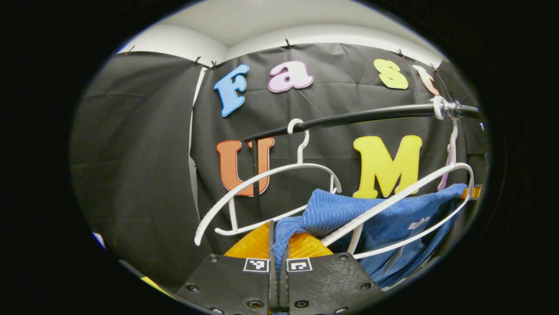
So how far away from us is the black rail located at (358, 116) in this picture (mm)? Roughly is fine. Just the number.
151
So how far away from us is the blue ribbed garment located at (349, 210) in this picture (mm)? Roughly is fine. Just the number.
108
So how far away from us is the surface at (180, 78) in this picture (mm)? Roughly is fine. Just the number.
525
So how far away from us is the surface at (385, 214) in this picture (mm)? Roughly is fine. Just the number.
101
